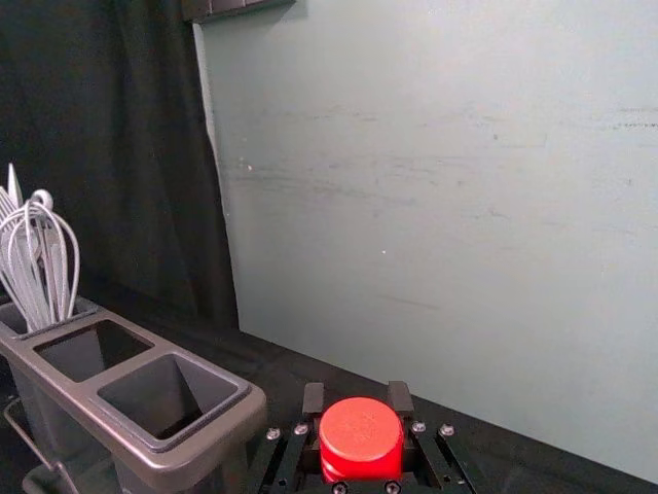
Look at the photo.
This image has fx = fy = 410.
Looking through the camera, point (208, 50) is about 85 centimeters away.
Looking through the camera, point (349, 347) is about 87 centimeters away.
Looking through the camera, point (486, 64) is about 57 centimeters away.
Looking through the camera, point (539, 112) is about 55 centimeters away.
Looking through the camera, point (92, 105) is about 77 centimeters away.
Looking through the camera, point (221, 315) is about 100 centimeters away.
